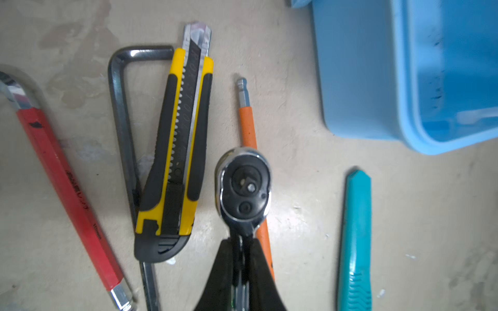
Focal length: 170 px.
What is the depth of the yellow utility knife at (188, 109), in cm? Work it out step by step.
Actual size ≈ 16.2 cm
Opposite edges: (155, 262), (207, 27)
Size in the image = √((207 - 155)² + (262 - 27)²) = 241 px
Distance from the camera = focal length · actual size / size in the image = 170 · 16.2 / 241 = 11.4 cm
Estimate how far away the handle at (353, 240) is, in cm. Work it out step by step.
Actual size ≈ 2.6 cm
Opposite edges: (342, 240), (370, 240)
Size in the image = 370 - 342 = 28 px
Distance from the camera = focal length · actual size / size in the image = 170 · 2.6 / 28 = 15.8 cm
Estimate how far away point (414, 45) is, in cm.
8.3
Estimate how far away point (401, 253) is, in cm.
18.7
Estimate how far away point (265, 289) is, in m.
0.061
